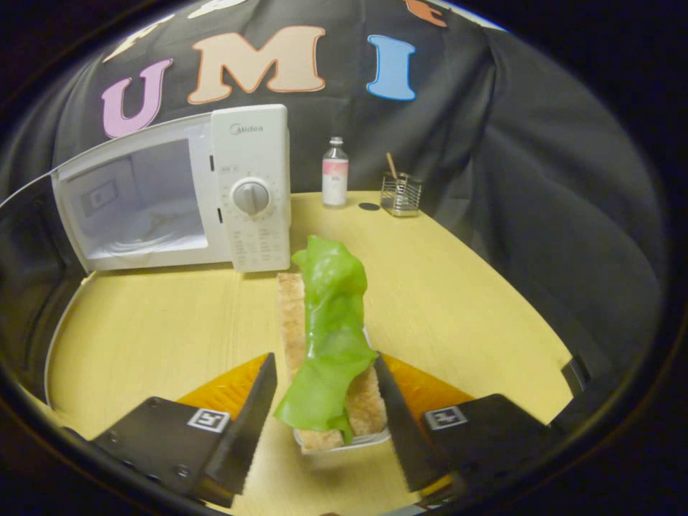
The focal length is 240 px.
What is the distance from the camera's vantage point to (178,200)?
15.92 inches

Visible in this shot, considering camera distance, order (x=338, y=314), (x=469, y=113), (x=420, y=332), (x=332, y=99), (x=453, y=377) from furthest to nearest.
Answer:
(x=469, y=113)
(x=332, y=99)
(x=420, y=332)
(x=453, y=377)
(x=338, y=314)

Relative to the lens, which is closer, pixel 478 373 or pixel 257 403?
pixel 257 403

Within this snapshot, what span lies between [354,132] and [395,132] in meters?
0.130

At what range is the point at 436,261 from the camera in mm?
394

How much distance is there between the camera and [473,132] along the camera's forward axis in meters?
0.613

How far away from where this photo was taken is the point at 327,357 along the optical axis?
0.338 ft

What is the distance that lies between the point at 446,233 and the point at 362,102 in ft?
1.491

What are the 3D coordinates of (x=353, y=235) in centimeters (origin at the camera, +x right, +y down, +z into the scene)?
(2.0, -5.1, 45.1)

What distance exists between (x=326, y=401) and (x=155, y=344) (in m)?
0.236

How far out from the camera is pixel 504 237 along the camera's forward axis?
2.375 ft

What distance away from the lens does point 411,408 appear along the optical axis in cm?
7.5

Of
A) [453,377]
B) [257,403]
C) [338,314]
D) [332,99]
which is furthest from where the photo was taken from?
[332,99]

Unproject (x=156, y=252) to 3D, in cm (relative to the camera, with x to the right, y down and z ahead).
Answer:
(-28.4, -1.2, 26.3)

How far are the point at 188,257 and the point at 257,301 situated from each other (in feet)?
0.465

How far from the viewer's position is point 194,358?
0.599 feet

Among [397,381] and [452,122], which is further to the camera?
[452,122]

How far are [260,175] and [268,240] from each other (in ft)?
0.320

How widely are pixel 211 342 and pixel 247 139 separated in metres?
0.256

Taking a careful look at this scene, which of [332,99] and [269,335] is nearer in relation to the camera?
[269,335]

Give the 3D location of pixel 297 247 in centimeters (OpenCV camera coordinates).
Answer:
(-8.0, -2.1, 39.2)

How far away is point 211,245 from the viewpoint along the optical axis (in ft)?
0.955

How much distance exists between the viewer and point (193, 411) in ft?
0.180
